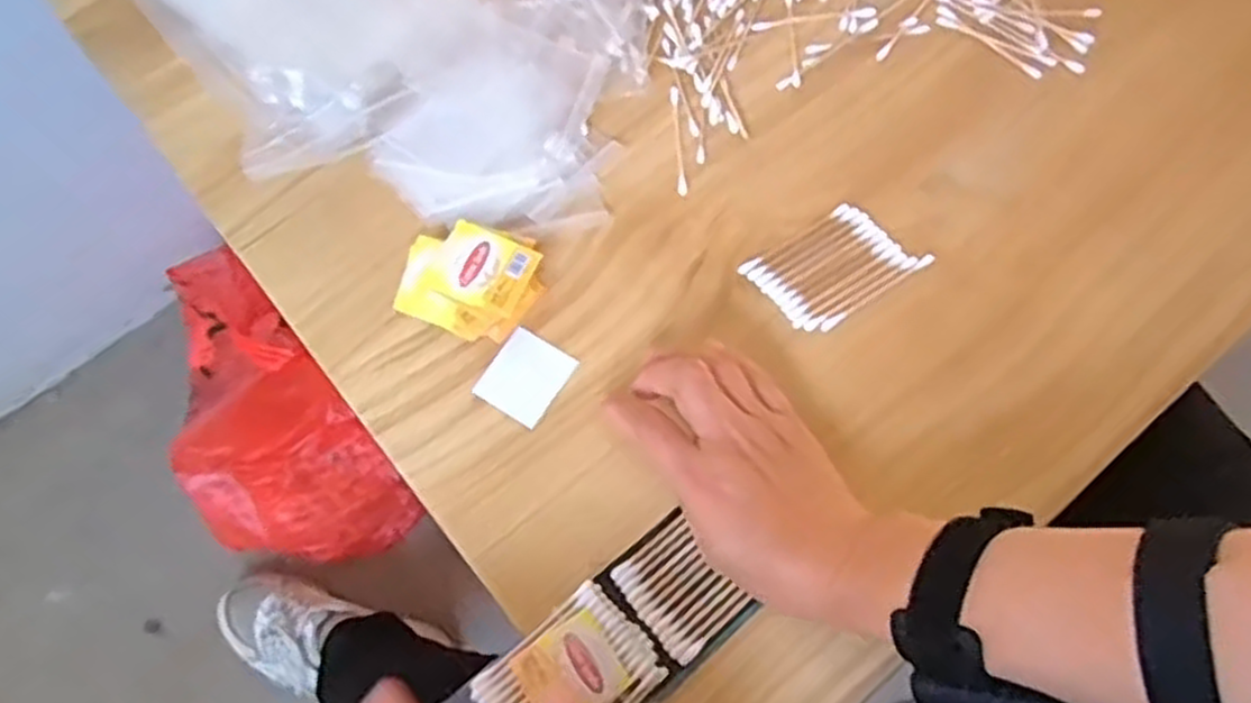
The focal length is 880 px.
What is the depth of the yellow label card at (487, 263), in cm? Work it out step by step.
Opposite edges: (441, 247), (527, 290)
Physical size ~ 5.0 cm
Size in pixels = sqrt((527 - 441)**2 + (290 - 247)**2) = 96 px
Distance = focal length * physical size / size in pixels = 880 * 5.0 / 96 = 45.8 cm
